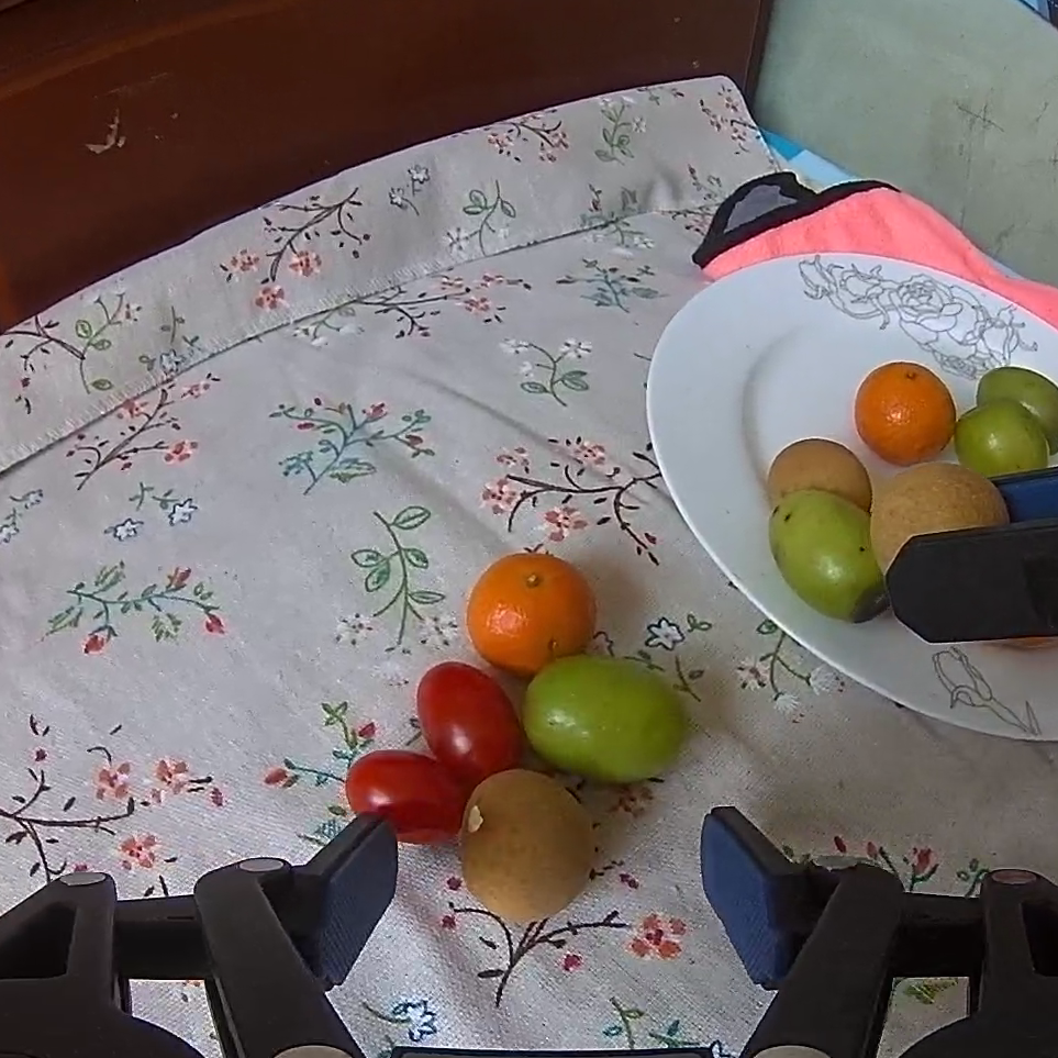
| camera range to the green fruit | 17 cm. |
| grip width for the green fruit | 4 cm. |
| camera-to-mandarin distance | 19 cm. |
